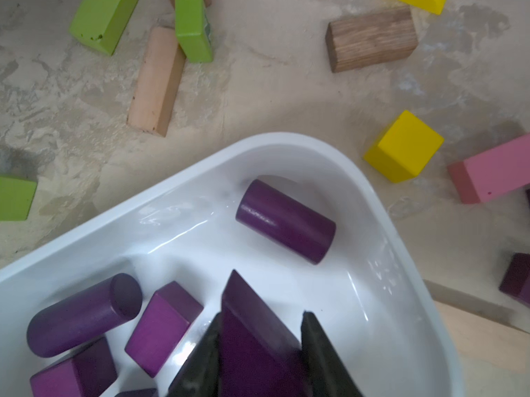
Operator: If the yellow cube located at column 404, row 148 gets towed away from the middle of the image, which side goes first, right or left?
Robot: right
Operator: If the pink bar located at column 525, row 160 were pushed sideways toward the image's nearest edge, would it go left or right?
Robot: right
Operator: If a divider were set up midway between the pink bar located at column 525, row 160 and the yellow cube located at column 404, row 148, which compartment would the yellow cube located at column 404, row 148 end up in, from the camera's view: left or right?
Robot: left
